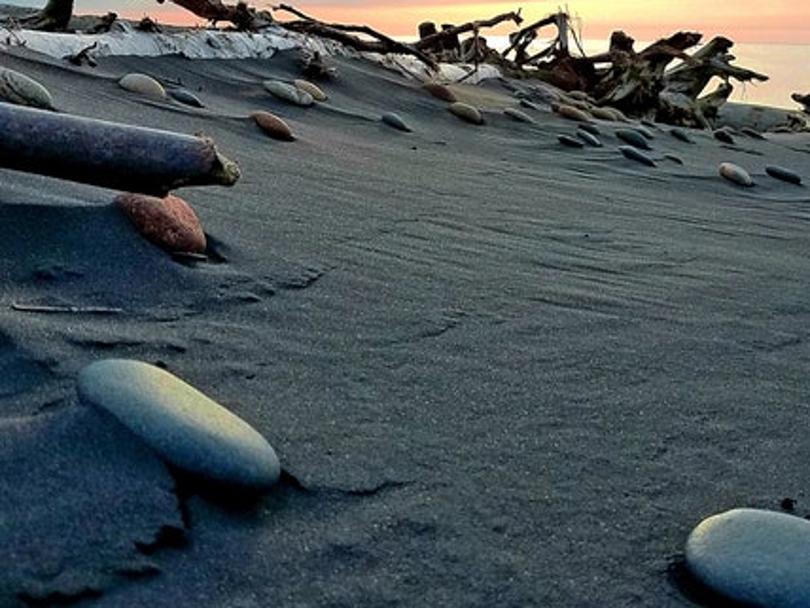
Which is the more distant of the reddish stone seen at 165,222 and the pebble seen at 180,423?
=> The reddish stone.
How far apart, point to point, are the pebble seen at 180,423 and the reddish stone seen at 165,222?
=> About 0.378 m.
